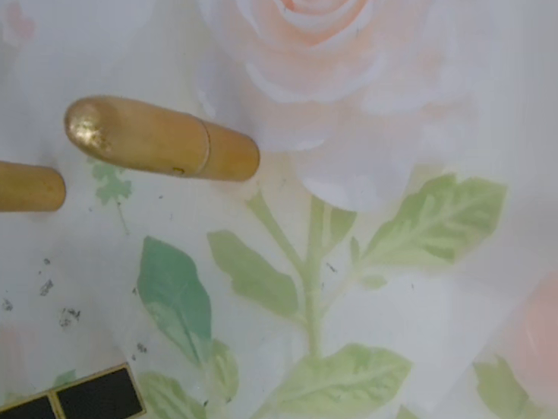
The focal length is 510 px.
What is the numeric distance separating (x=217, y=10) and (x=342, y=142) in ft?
0.23

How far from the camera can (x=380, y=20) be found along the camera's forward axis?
0.633 ft

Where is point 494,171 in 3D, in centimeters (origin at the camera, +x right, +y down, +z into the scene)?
(7.6, -1.3, 17.2)

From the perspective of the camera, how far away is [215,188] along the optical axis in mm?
226

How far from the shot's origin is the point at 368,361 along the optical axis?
194 mm

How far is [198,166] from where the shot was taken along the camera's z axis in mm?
186

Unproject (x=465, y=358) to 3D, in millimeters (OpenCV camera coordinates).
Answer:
(69, 52, 176)

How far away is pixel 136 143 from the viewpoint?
0.538 feet

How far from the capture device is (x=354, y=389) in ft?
0.65

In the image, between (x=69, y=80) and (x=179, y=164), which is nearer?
(x=179, y=164)

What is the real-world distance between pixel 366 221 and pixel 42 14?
0.533ft

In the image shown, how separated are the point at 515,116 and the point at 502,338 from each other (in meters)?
0.07

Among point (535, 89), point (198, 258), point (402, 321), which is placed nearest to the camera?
point (535, 89)

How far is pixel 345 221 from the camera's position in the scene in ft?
0.65

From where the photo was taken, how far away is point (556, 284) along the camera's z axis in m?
0.16

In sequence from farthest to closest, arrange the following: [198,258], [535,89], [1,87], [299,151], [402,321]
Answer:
[1,87] > [198,258] > [299,151] > [402,321] > [535,89]

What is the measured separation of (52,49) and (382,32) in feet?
0.48

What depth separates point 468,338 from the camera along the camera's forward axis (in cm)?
17.6

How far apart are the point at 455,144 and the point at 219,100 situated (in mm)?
96

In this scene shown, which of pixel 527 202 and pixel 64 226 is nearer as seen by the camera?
pixel 527 202

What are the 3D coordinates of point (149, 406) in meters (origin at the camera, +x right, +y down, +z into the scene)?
(-0.054, 0.082, 0.243)

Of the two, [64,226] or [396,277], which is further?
[64,226]
